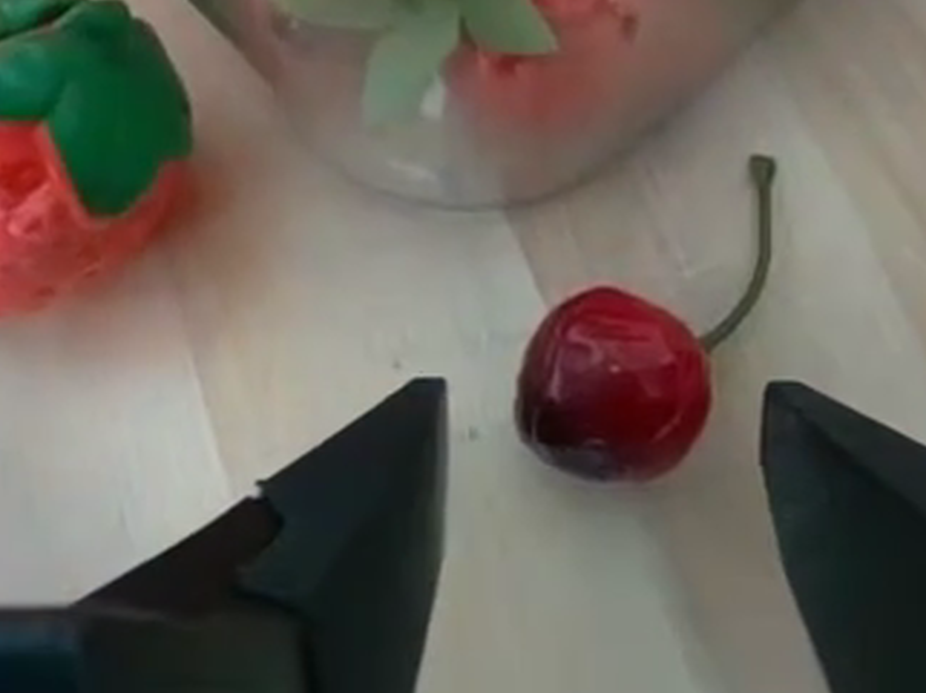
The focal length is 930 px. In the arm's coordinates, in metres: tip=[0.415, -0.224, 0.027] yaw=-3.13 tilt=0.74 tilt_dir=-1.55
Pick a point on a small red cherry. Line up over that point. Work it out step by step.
Small red cherry: pixel (613, 389)
Going straight down, the gripper lands at: (608, 418)
Gap right in the image ≈ 0.000 m
Gap up in the image ≈ 0.002 m
Image right, in the arm's axes = (cos(yaw), sin(yaw)) = (cos(-3.13), sin(-3.13)) = (-1.000, -0.012)
Image up, in the arm's axes = (-sin(yaw), cos(yaw)) = (0.012, -1.000)
Move = gap right * image right + gap up * image up = 0.000 * (-1.000, -0.012) + 0.002 * (0.012, -1.000) = (0.000, -0.002) m
Goal = tip + move = (0.415, -0.224) + (0.000, -0.002) = (0.415, -0.226) m
Length of the move = sqrt(0.000^2 + (-0.002)^2) = 0.002 m
Lined up before moving (within 0.02 m)? 0.002 < 0.02, so yes
